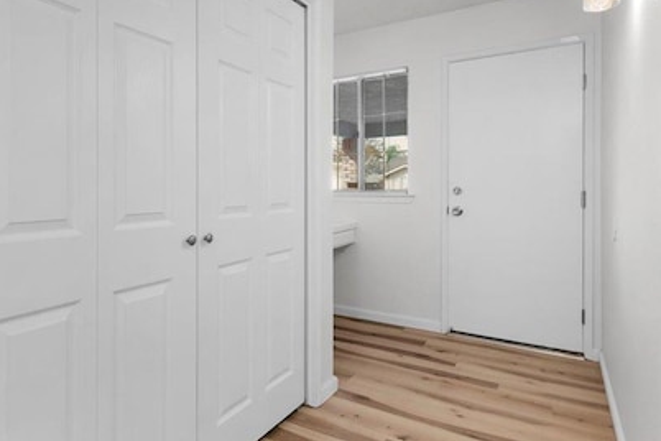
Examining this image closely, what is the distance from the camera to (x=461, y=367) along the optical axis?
304 cm

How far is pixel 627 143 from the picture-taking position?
1.95 meters

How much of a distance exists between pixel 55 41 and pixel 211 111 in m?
0.63

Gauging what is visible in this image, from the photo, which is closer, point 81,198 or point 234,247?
point 81,198

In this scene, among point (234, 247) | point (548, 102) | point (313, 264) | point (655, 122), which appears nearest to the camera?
point (655, 122)

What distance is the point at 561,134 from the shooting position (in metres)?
3.29

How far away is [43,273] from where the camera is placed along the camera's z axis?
1.08 meters

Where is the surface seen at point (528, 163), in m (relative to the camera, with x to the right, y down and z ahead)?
(1.34, -0.40, 3.39)

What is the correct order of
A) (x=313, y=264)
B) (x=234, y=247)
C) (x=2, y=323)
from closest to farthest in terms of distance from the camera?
(x=2, y=323) < (x=234, y=247) < (x=313, y=264)

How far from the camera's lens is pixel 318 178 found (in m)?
2.39

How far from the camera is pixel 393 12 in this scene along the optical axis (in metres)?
3.53

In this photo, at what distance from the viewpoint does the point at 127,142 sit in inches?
51.5

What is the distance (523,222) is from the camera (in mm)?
3425

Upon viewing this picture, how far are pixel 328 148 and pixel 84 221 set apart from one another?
4.82ft

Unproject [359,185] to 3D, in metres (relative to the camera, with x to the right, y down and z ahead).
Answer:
(0.22, -0.31, 3.99)

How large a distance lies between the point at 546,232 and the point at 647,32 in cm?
198

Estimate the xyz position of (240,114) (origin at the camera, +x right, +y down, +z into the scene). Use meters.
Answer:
(-0.37, -0.43, 1.82)

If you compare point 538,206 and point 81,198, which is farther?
point 538,206

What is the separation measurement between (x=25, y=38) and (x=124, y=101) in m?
0.32

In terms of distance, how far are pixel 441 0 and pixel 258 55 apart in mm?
1984

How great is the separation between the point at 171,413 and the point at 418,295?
2.57 m

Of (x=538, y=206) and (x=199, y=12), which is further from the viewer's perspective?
(x=538, y=206)

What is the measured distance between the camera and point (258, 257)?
1.99 m
